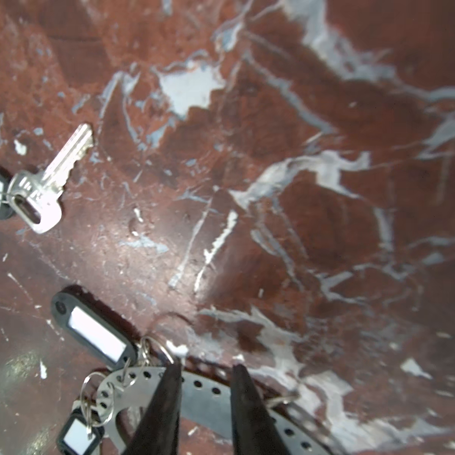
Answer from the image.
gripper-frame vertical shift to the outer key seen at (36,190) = up by 5.2 centimeters
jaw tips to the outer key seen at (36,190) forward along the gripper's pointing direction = 4.4 centimeters
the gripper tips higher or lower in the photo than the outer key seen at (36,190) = lower
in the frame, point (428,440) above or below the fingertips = below
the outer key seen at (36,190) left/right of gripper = left
